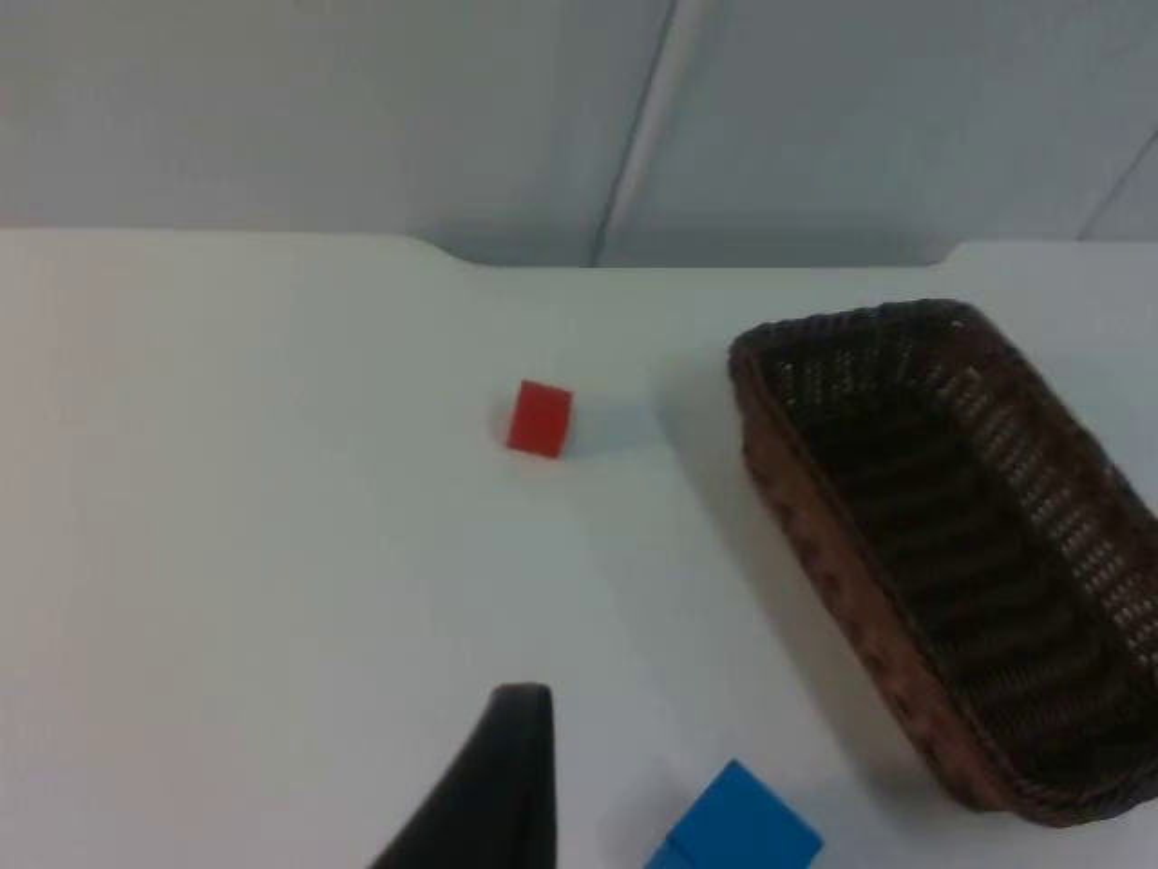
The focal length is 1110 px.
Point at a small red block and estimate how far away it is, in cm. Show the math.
Location: (540, 417)
Endpoints: (532, 453), (549, 387)
Size in the image = √((549 − 532)² + (453 − 387)²) = 68 px
Real size ≈ 3.7 cm
Distance = focal length × real size ÷ size in the image = 1110 × 3.7 ÷ 68 = 60.4 cm
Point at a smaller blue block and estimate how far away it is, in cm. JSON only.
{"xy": [737, 828], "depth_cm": 44.6}
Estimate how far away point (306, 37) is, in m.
0.57
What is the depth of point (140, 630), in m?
0.49
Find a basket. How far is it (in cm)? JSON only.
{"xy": [974, 544], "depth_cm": 62.9}
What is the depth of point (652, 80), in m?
0.64
